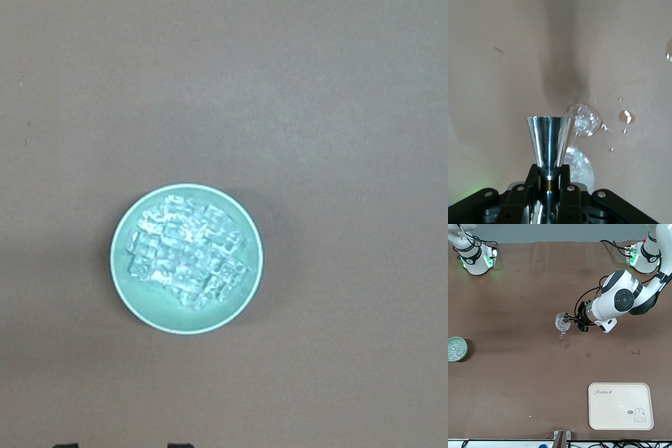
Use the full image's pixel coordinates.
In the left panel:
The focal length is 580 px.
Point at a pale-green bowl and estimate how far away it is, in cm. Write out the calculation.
Pixel: (127, 287)
Opposite edges: (109, 259), (263, 259)
Apparent size = 263 - 109 = 154 px
Actual size ≈ 14.0 cm
Depth = focal length × actual size / apparent size = 580 × 14.0 / 154 = 52.7 cm
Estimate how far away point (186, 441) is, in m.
0.595
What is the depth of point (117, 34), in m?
0.533
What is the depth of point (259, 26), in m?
0.527
